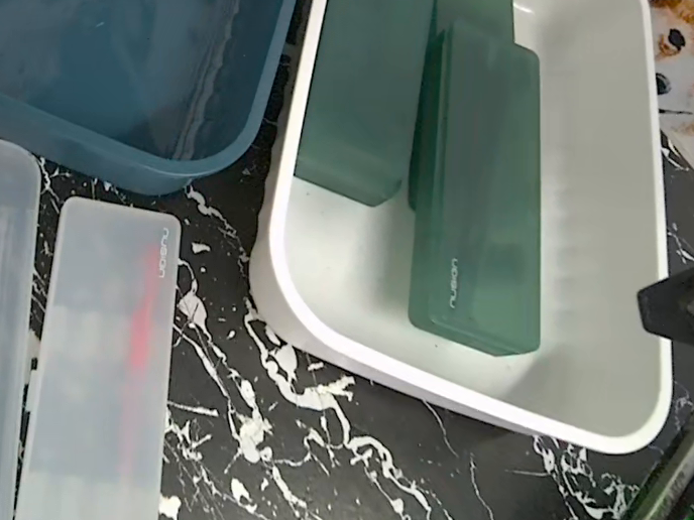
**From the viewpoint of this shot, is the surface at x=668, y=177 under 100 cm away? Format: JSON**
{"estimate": true}

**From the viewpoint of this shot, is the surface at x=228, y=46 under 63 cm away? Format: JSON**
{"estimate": true}

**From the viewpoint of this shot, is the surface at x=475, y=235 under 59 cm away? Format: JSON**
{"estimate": true}

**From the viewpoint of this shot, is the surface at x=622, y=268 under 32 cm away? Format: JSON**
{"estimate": false}

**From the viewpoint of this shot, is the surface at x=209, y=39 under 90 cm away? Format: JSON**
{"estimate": true}

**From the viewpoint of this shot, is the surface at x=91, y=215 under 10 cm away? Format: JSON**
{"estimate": false}

